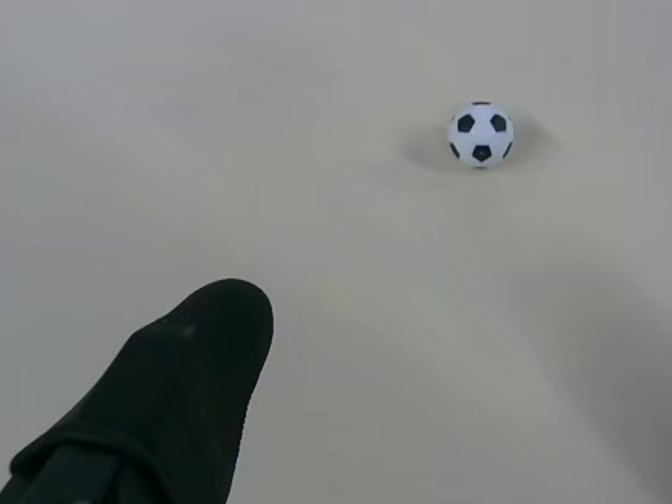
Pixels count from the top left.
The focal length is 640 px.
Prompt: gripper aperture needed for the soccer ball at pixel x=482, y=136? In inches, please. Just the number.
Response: 0.9

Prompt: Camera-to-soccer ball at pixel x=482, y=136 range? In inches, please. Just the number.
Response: 8.8

